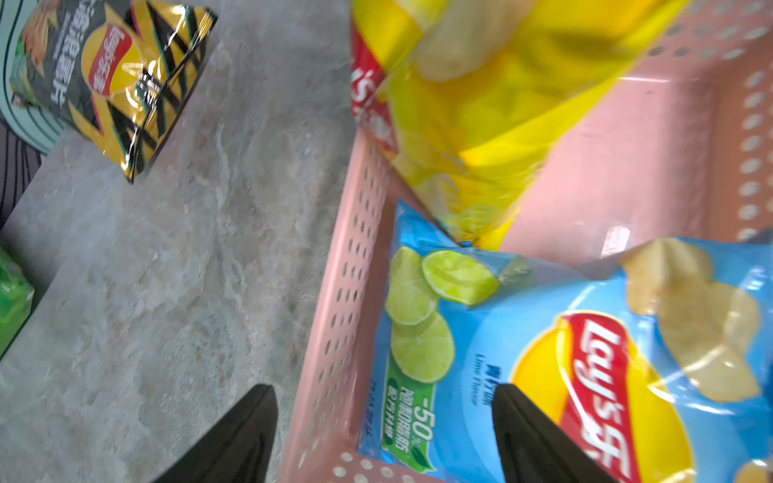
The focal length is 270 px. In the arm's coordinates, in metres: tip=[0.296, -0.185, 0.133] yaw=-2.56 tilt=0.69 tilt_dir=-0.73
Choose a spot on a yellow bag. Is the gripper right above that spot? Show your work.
Yellow bag: at (476, 77)
Spot straight below the gripper: (406, 360)
Error right in the picture ≈ 0.034 m
Error up in the picture ≈ 0.092 m
Picture right, in the arm's axes = (cos(yaw), sin(yaw)) = (cos(-2.56), sin(-2.56)) = (-0.836, -0.549)
Picture up, in the arm's axes = (-sin(yaw), cos(yaw)) = (0.549, -0.836)
Move = error right · picture right + error up · picture up = 0.034 · (-0.836, -0.549) + 0.092 · (0.549, -0.836) = (0.022, -0.096) m
New position = tip + move = (0.296, -0.185) + (0.022, -0.096) = (0.318, -0.281) m
Length of the move = √(0.022² + (-0.096)²) = 0.098 m
Lined up (within 0.02 m)? 0.098 ≥ 0.02, so no
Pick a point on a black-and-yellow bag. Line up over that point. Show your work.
Black-and-yellow bag: at (108, 61)
Spot straight below the gripper: (406, 360)
Error right in the picture ≈ -0.267 m
Error up in the picture ≈ 0.236 m
Picture right, in the arm's axes = (cos(yaw), sin(yaw)) = (cos(-2.56), sin(-2.56)) = (-0.836, -0.549)
Picture up, in the arm's axes = (-sin(yaw), cos(yaw)) = (0.549, -0.836)
Move = error right · picture right + error up · picture up = -0.267 · (-0.836, -0.549) + 0.236 · (0.549, -0.836) = (0.353, -0.051) m
New position = tip + move = (0.296, -0.185) + (0.353, -0.051) = (0.649, -0.236) m
Length of the move = √(0.353² + (-0.051)²) = 0.357 m
Lined up before the move (within 0.02 m)? 0.357 ≥ 0.02, so no
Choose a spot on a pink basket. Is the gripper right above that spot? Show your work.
Pink basket: at (661, 166)
Spot straight below the gripper: (406, 360)
Error right in the picture ≈ 0.187 m
Error up in the picture ≈ 0.124 m
Picture right, in the arm's axes = (cos(yaw), sin(yaw)) = (cos(-2.56), sin(-2.56)) = (-0.836, -0.549)
Picture up, in the arm's axes = (-sin(yaw), cos(yaw)) = (0.549, -0.836)
Move = error right · picture right + error up · picture up = 0.187 · (-0.836, -0.549) + 0.124 · (0.549, -0.836) = (-0.088, -0.206) m
New position = tip + move = (0.296, -0.185) + (-0.088, -0.206) = (0.208, -0.391) m
Length of the move = √((-0.088)² + (-0.206)²) = 0.224 m
Lined up (within 0.02 m)? 0.224 ≥ 0.02, so no
